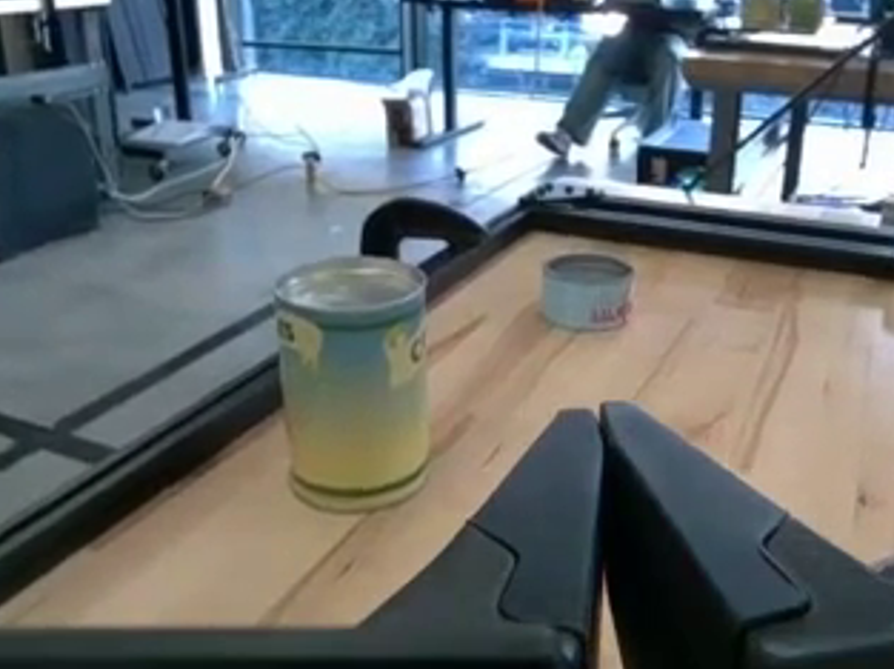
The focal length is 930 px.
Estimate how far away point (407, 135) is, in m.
4.868
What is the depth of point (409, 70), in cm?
519.6
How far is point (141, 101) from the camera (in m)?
4.554
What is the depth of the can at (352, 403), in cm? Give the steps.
Real span ≈ 11.4 cm
Opposite edges: (349, 258), (355, 510)
Span in the image = √((355 - 349)² + (510 - 258)²) = 252 px
Depth = focal length × real span / span in the image = 930 × 11.4 / 252 = 42.1 cm
